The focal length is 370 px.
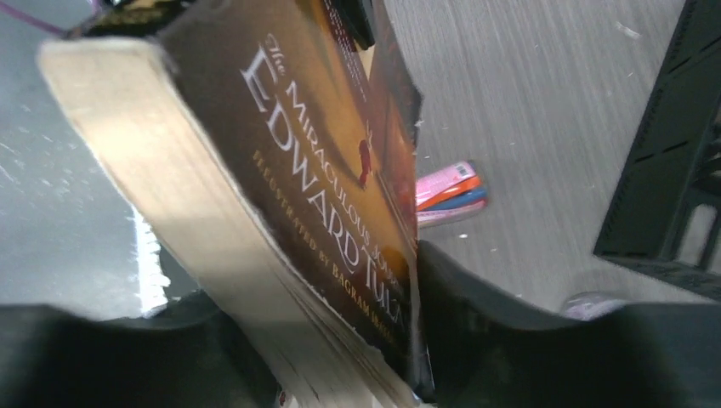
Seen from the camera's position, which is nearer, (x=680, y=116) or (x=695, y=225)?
(x=680, y=116)

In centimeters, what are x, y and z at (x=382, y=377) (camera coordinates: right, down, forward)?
(0.5, 4.5, 9.5)

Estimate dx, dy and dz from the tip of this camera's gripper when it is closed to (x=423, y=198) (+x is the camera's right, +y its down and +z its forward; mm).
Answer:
(54, -22, 154)

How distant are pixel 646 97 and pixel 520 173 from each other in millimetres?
129

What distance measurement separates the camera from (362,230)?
10.4 cm

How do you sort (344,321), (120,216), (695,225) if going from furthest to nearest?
(120,216), (695,225), (344,321)

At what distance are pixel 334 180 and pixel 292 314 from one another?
34 mm

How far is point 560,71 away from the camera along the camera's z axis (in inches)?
13.35

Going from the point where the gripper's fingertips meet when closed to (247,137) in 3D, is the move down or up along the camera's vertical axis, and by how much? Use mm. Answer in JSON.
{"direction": "up", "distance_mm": 28}

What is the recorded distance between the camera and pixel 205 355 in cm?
6.6

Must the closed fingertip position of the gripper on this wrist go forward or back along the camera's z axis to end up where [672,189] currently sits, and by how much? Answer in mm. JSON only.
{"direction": "forward", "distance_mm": 95}

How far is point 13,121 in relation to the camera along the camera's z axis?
0.42 metres

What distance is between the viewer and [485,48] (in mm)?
352

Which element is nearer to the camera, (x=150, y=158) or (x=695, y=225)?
(x=150, y=158)

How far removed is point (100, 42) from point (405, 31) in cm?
36.7

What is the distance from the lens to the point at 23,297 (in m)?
0.39

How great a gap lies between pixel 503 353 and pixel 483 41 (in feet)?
1.17

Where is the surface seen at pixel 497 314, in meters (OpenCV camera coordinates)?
(0.028, 0.022, 0.075)

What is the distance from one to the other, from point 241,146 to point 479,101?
33.0 centimetres

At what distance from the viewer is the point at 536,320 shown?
0.227ft

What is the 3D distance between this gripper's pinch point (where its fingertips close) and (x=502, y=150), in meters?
0.24

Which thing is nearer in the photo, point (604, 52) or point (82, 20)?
point (604, 52)

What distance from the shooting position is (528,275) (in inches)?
12.77

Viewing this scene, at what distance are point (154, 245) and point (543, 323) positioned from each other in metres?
0.40

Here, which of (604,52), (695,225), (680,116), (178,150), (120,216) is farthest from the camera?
(120,216)

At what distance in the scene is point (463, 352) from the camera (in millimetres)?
86

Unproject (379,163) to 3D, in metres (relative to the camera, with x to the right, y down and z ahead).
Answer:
(0.006, -0.015, 0.134)
